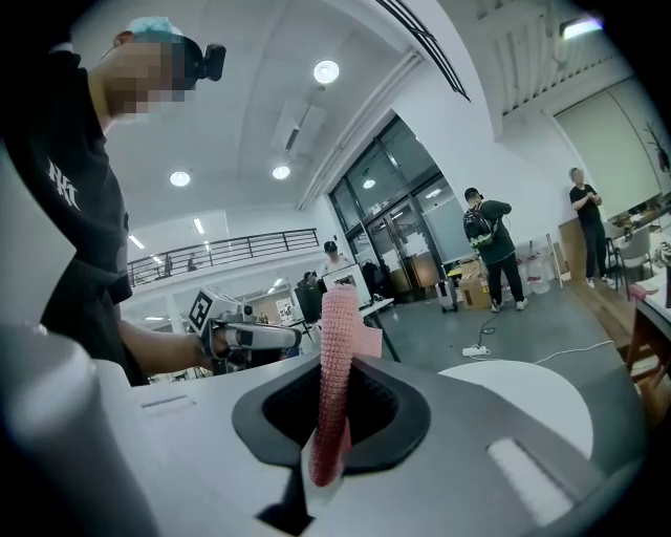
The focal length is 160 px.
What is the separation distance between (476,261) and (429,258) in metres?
1.31

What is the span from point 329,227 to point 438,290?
420.6cm

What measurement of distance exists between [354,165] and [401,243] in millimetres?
2969

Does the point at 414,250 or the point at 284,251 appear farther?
the point at 284,251

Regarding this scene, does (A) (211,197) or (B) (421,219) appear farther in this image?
(A) (211,197)

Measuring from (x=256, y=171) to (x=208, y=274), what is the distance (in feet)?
12.37

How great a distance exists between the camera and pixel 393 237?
164.85 inches

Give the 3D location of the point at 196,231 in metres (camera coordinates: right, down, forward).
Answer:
(-4.890, -1.392, 4.483)

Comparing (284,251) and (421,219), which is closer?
(421,219)

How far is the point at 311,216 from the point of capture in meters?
6.33

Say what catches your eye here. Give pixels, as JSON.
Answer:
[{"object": "cloth", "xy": [338, 336]}]

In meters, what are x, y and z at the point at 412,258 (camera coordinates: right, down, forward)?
(2.067, -0.307, 3.871)

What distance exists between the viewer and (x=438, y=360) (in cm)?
139.2

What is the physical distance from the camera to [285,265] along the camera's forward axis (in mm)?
5096

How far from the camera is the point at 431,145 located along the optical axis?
245.8 cm

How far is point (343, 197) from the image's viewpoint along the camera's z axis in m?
5.37

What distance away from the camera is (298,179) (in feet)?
18.81

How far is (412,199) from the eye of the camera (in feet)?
11.26
